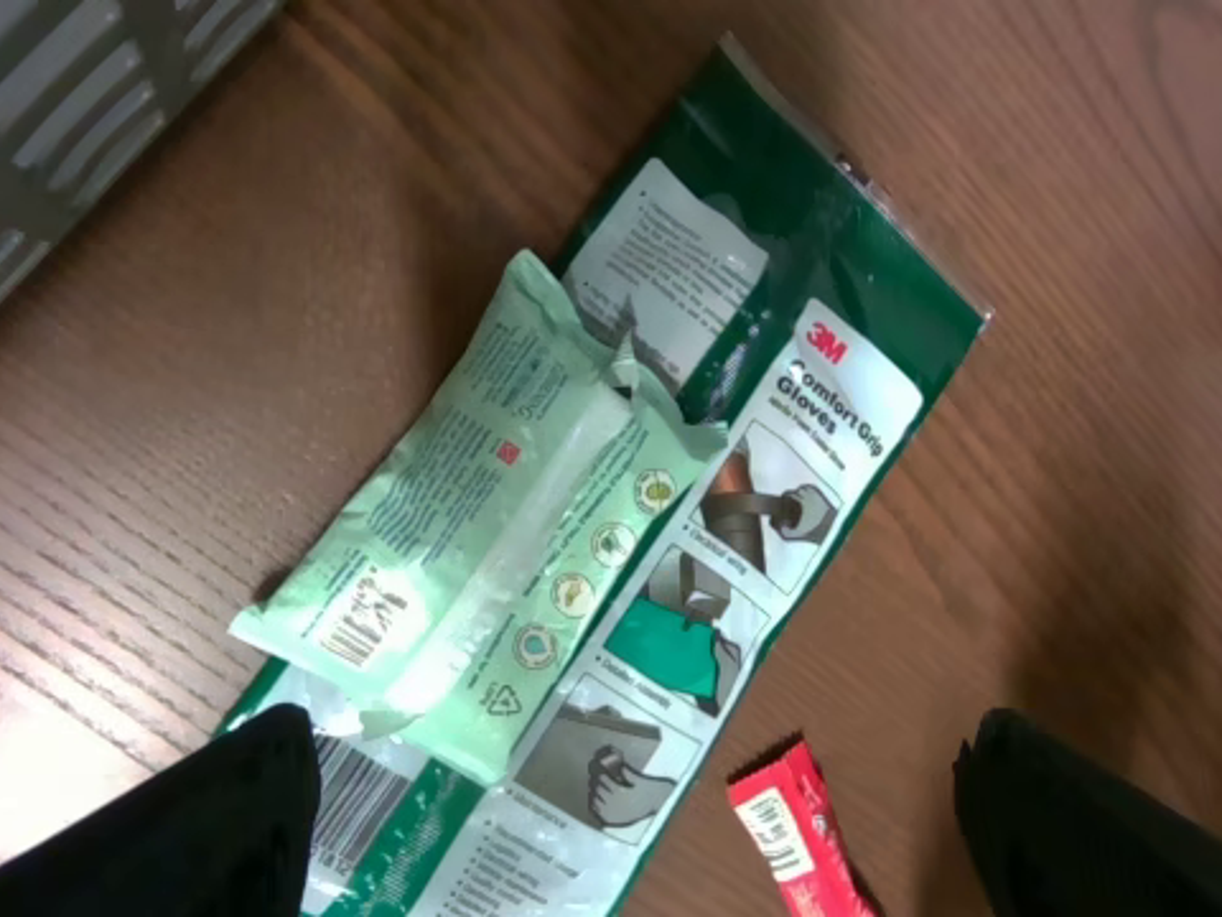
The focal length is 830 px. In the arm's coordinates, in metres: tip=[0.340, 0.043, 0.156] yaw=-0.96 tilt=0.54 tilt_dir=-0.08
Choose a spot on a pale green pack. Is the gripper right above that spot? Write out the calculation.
Pale green pack: at (434, 607)
Going straight down, the gripper lands at: (452, 565)
Gap right in the picture ≈ -0.004 m
Gap up in the picture ≈ -0.012 m
Picture right, in the arm's axes = (cos(yaw), sin(yaw)) = (cos(-0.96), sin(-0.96)) = (0.574, -0.819)
Picture up, in the arm's axes = (-sin(yaw), cos(yaw)) = (0.819, 0.574)
Move = gap right * picture right + gap up * picture up = -0.004 * (0.574, -0.819) + (-0.012) * (0.819, 0.574) = (-0.012, -0.004) m
New position = tip + move = (0.340, 0.043) + (-0.012, -0.004) = (0.328, 0.039) m
Distance to move = sqrt((-0.012)^2 + (-0.004)^2) = 0.013 m
Lined up (within 0.02 m)? 0.013 < 0.02, so yes
